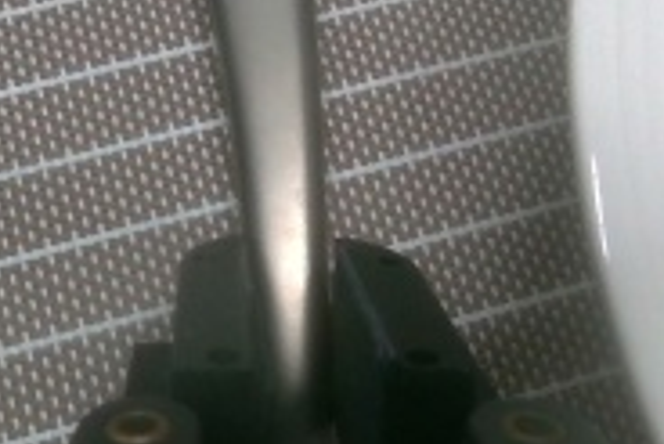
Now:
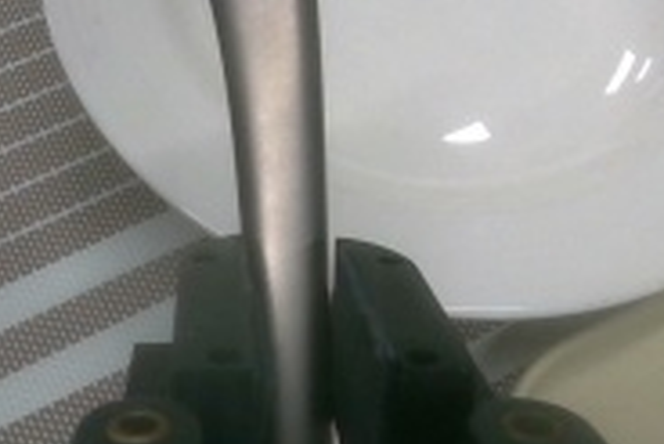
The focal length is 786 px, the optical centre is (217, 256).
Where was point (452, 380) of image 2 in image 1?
on the gripper
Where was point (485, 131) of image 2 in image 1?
out of view
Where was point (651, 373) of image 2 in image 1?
out of view
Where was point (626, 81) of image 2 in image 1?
out of view
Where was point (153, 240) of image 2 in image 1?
out of view
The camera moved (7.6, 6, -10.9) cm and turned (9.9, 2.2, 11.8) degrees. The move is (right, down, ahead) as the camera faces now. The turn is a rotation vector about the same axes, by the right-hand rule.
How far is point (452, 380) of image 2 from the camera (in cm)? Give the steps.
Same point in image 1: it moves with the camera, so can't triangulate
Depth ≈ 7.5 cm
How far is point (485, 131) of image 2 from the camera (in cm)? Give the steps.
Same point in image 1: out of view, so can't triangulate
Depth ≈ 21.2 cm
